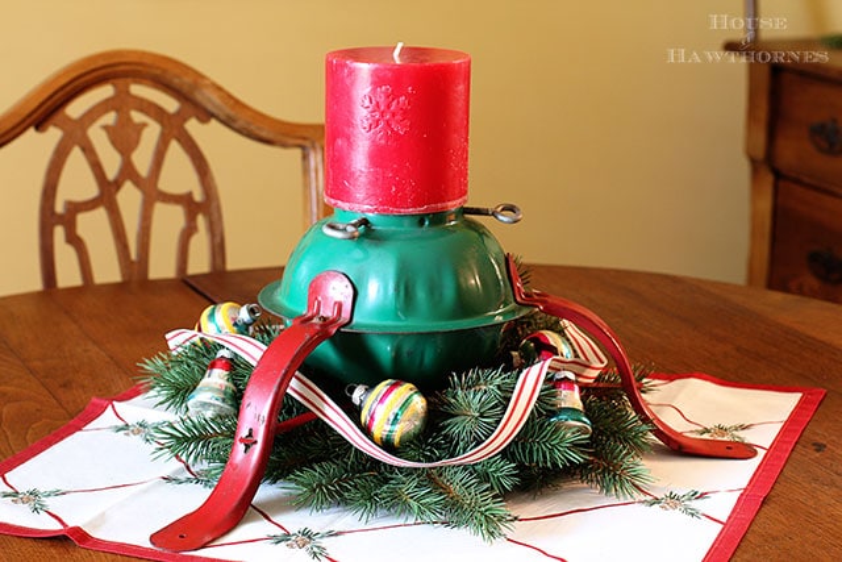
Query: how far away is the christmas tree stand leg at [261, 416] from the teal painted metal bowl at [403, 296]
Use centimetres.
Result: roughly 12 cm
Query: I want to know how far the red and white striped ribbon at [365, 444] is from the camera. Use centimetres.
Result: roughly 120 cm
Query: So how far away from us is the striped glass ornament at [390, 411] in this picture in centimetres?
Result: roughly 121 cm
Query: What distance separates the teal painted metal bowl from the camera in centimetres?
Result: roughly 123 cm
